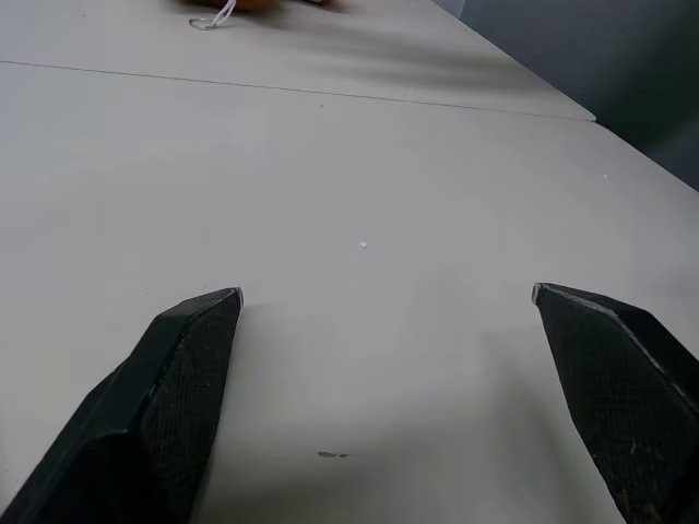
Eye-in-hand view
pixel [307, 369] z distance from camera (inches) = 4.0
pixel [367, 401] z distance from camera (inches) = 4.0
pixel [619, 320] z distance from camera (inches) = 2.8
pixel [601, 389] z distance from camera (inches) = 3.0
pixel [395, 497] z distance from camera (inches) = 3.4
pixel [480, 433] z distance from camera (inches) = 3.9
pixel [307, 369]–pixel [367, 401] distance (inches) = 0.6
